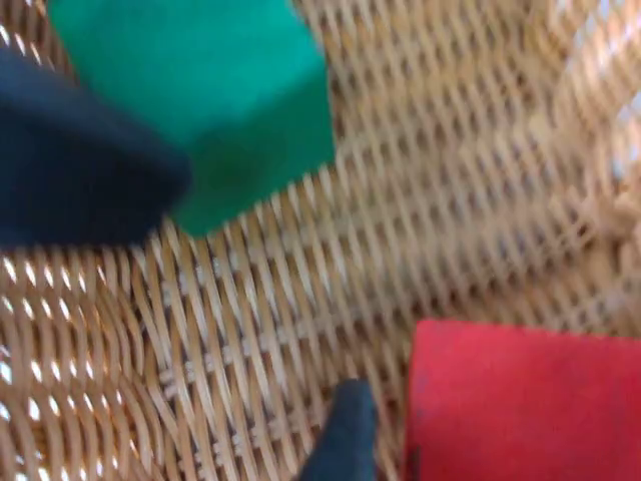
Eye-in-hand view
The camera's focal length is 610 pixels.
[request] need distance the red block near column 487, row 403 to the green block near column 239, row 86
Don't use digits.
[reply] eighty-two millimetres
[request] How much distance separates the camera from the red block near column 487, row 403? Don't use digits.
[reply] one hundred fourteen millimetres
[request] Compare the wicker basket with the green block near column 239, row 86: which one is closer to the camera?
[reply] the green block
